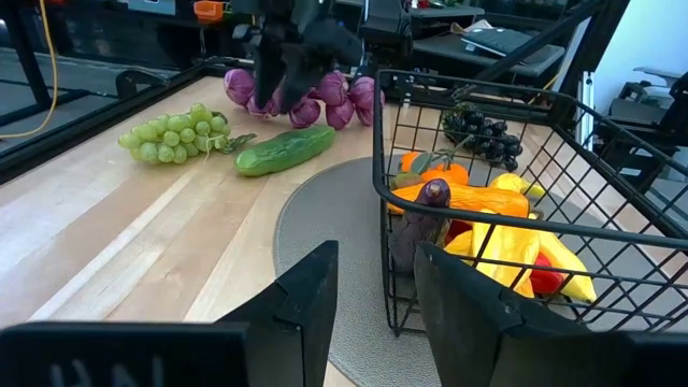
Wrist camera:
the basket at [641, 264] horizontal offset from tool tip: Right 283mm.
the purple eggplant at [410, 234] L-R distance from jaws: Right 37mm.
the cucumber at [277, 154] side relative to gripper (left/right): Left.
